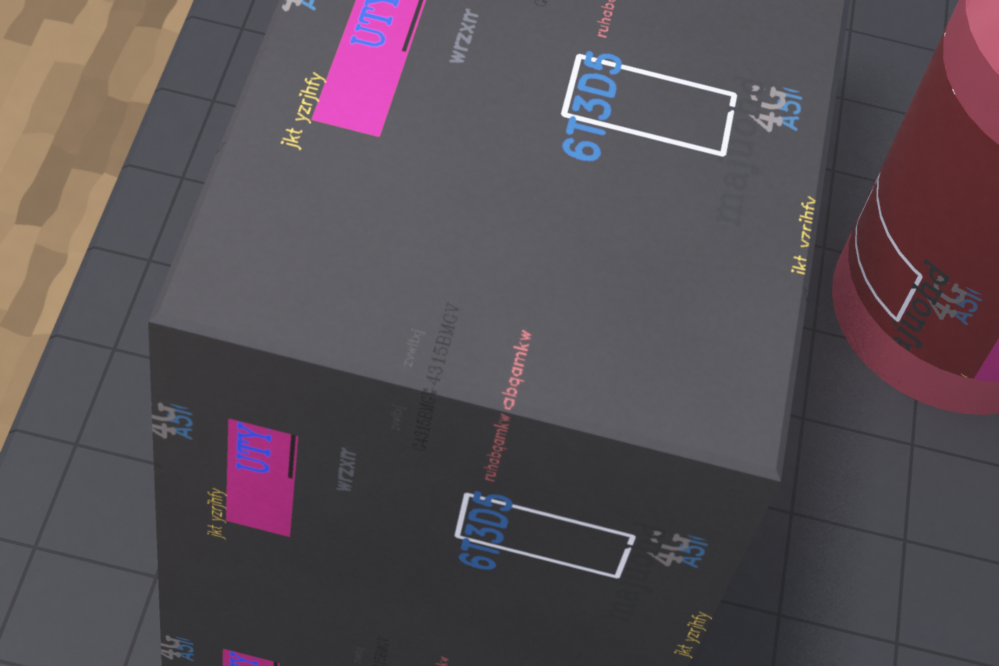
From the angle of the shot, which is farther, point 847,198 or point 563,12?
point 847,198

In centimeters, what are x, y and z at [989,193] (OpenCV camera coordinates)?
(10.6, -3.0, 40.2)

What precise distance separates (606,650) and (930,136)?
0.736ft

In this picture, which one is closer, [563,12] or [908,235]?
[563,12]

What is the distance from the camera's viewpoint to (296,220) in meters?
0.194

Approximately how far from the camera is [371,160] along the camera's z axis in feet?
0.655

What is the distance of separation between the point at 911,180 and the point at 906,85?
0.354 ft

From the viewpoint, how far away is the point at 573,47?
0.699 feet

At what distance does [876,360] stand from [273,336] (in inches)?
11.78

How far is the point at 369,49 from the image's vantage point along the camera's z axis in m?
0.209

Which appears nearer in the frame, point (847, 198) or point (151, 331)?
point (151, 331)

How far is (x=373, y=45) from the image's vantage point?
0.209 m

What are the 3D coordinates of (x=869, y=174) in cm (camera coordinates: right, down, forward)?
(10.0, -4.3, 50.2)

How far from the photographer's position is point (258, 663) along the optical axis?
9.58 inches

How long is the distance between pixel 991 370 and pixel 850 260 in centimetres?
4.4

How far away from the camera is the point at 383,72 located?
20.7 centimetres

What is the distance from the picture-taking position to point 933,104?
1.342ft

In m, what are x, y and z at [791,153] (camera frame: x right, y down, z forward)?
(0.033, -0.020, 0.208)

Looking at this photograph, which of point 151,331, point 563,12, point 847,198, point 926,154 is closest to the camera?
point 151,331

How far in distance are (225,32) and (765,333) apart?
0.334 metres

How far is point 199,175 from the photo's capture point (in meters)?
0.472

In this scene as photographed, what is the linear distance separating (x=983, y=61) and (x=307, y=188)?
0.230 metres

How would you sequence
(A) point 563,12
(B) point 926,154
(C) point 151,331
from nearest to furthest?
1. (C) point 151,331
2. (A) point 563,12
3. (B) point 926,154
